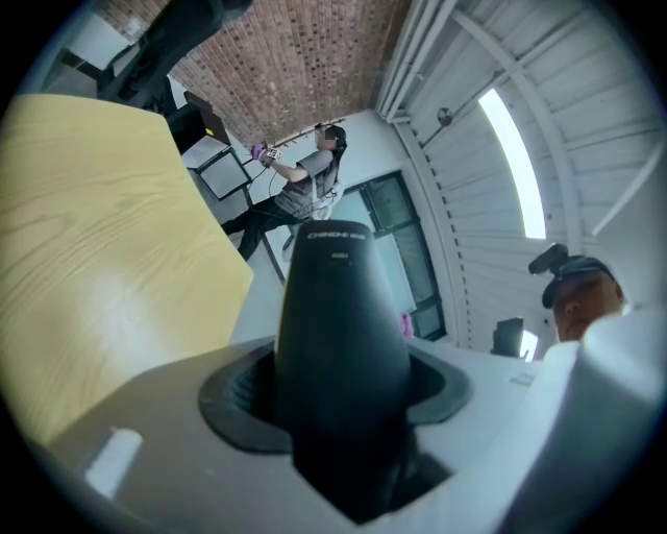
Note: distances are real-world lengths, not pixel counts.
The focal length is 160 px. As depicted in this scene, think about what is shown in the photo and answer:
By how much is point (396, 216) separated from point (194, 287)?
2.732 metres

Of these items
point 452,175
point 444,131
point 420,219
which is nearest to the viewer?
point 444,131

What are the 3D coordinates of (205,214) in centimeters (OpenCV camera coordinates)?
(-37.4, -13.5, 36.6)

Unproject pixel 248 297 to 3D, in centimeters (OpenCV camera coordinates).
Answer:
(-89.9, 37.1, 146.7)

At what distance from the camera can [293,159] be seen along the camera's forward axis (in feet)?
6.798

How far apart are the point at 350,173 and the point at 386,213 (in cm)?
86.7

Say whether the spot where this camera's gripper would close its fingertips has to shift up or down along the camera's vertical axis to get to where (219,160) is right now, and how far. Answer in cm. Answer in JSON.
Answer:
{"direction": "up", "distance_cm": 101.2}

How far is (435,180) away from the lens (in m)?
2.038

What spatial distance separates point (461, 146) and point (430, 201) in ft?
2.986

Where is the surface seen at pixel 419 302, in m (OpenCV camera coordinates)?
(1.606, 0.808, 2.811)

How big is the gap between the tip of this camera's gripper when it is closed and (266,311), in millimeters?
1819

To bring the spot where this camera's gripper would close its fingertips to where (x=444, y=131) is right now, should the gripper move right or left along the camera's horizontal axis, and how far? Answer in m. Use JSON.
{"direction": "right", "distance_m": 1.321}

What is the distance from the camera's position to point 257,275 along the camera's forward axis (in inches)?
71.08

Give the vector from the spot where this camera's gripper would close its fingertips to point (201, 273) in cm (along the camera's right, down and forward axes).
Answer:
(-31.4, -2.5, 18.3)

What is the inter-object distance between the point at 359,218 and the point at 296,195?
1580mm

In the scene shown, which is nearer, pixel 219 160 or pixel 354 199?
pixel 219 160

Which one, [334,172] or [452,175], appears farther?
[452,175]

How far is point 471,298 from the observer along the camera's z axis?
2148mm

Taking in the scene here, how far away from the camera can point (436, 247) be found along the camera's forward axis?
2.363 metres

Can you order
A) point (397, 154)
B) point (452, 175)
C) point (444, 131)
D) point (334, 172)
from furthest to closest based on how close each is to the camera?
point (397, 154)
point (452, 175)
point (444, 131)
point (334, 172)

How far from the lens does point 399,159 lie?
6.919ft

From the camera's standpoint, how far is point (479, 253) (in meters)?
1.727

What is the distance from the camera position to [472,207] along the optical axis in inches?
61.72

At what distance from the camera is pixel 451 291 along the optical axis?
91.54 inches

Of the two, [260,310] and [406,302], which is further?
[406,302]

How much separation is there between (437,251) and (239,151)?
339.4cm

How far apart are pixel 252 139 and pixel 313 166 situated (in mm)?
1646
